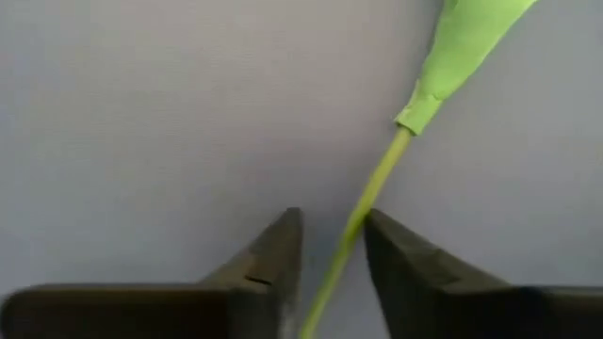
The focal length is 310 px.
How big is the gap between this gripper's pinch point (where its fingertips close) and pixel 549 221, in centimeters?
8.1

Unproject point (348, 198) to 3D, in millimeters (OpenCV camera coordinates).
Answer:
(15, 9, 104)

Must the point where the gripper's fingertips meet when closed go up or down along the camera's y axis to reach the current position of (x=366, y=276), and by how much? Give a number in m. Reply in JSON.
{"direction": "down", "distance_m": 0.020}

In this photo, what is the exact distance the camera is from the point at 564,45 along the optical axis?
10.3 centimetres

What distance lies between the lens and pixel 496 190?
10.9 centimetres

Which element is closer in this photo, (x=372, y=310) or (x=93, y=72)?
(x=93, y=72)

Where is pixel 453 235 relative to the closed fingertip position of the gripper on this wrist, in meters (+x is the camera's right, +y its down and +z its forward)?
(0.043, 0.005, 0.001)

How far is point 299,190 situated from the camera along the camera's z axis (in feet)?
0.336

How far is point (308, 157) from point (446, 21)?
0.059 metres

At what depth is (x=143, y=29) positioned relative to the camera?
0.091 metres

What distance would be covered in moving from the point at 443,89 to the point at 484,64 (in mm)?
22

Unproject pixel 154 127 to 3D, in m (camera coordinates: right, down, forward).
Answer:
(-0.047, -0.014, 0.095)

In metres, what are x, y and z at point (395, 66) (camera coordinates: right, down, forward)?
(0.029, -0.034, 0.099)

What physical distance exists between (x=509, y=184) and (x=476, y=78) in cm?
4.0

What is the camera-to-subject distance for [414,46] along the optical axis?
0.098 m

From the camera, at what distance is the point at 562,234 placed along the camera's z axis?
114 mm

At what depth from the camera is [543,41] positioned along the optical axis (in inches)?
4.01

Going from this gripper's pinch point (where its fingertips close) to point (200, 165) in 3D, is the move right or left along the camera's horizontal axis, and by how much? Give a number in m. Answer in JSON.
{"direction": "left", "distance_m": 0.045}

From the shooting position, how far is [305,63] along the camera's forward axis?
96 millimetres

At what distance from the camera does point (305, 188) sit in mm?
103

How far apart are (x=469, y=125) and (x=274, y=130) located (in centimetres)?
6.7

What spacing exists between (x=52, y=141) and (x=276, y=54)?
0.245 ft

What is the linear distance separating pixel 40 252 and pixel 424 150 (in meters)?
0.132
